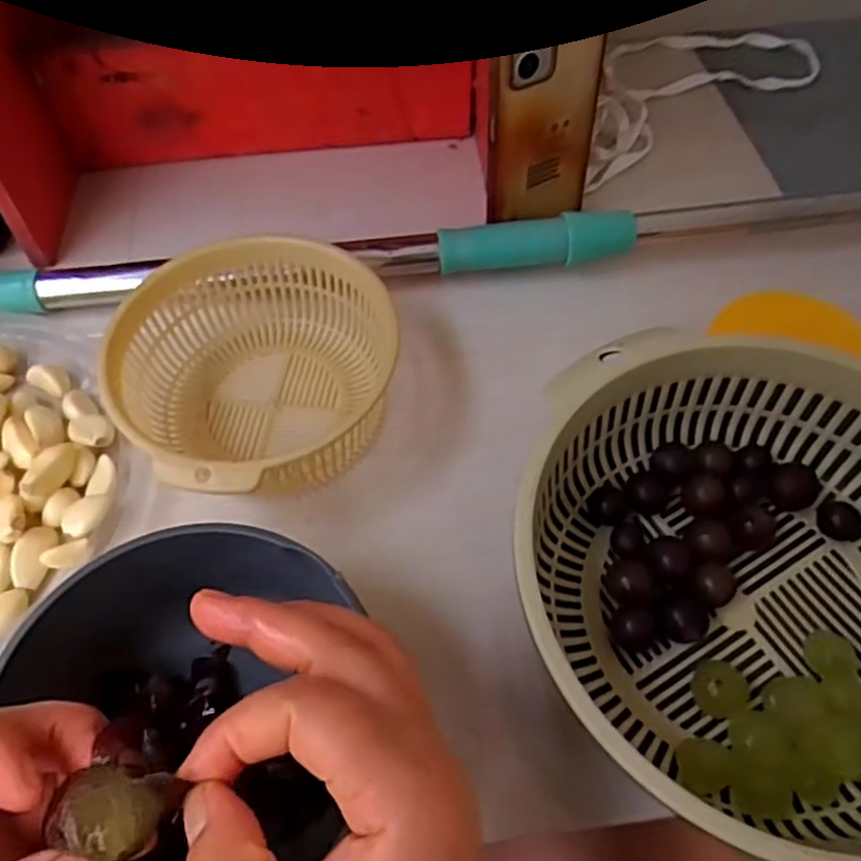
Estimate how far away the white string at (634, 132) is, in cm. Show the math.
Edge pixels: (584, 181), (820, 62)
Real size ≈ 21.7 cm
Apparent size = √((820 − 584)² + (181 − 62)²) = 264 px
Focal length ≈ 720 px
Distance = focal length × real size ÷ apparent size = 720 × 21.7 ÷ 264 = 59.2 cm
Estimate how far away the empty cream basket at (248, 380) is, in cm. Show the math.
Edge pixels: (99, 358), (398, 358)
Real size ≈ 16.6 cm
Apparent size = 398 − 99 = 299 px
Distance = focal length × real size ÷ apparent size = 720 × 16.6 ÷ 299 = 40.0 cm
